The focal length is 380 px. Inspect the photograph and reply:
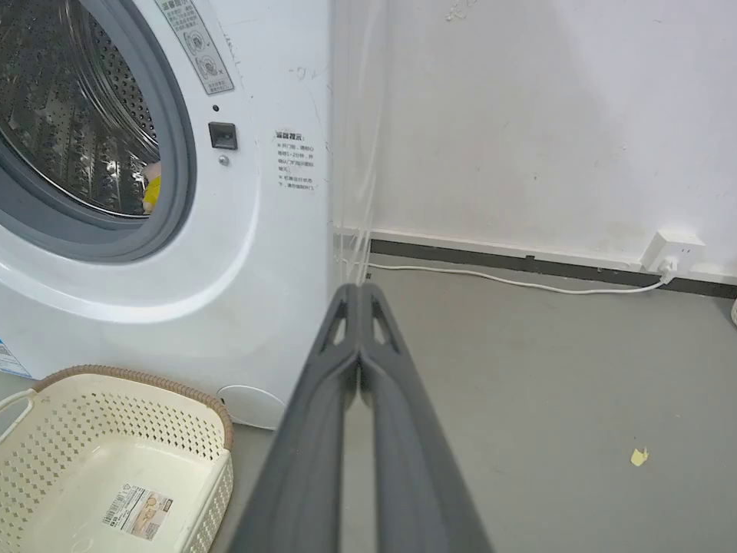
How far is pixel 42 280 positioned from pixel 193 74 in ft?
1.255

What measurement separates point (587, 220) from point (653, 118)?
232mm

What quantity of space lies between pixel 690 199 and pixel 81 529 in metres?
1.233

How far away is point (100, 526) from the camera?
47.9 cm

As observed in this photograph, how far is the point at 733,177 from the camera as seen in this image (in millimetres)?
772

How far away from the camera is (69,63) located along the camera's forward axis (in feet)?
1.598

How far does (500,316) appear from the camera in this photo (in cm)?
85.2

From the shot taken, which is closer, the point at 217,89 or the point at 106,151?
the point at 217,89

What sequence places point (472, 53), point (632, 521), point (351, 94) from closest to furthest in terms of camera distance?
1. point (351, 94)
2. point (632, 521)
3. point (472, 53)

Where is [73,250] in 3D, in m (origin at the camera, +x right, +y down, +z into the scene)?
(-0.353, -0.032, 0.425)

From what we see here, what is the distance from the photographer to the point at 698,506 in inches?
22.26

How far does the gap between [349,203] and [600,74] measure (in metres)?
0.598

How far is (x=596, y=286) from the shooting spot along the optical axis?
3.065 feet

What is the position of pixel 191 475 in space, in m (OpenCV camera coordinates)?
(-0.263, 0.295, 0.541)

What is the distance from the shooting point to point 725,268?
2.937 feet

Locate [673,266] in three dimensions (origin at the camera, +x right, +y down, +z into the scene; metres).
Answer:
(0.687, -0.024, 0.861)

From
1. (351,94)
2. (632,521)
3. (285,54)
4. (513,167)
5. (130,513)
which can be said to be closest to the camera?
(285,54)

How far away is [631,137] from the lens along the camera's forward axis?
0.753 m

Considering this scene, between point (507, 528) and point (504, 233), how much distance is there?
0.609 m

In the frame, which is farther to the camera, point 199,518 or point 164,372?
point 164,372

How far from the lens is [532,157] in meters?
0.800

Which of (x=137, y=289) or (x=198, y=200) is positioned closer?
(x=198, y=200)

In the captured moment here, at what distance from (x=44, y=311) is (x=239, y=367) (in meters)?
0.278
